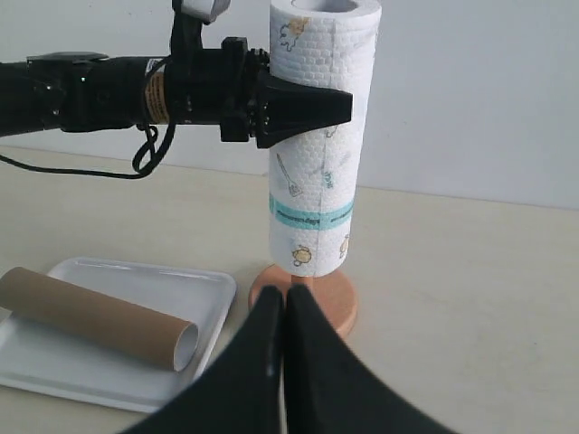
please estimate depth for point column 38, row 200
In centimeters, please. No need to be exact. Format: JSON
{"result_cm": 79}
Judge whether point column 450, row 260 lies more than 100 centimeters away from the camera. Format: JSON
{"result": false}
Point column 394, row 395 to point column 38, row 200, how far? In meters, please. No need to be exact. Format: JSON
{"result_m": 0.86}
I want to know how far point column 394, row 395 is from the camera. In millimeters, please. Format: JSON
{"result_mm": 70}
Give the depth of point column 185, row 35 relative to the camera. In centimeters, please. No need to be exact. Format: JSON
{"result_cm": 33}
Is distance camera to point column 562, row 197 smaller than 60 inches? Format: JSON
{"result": true}
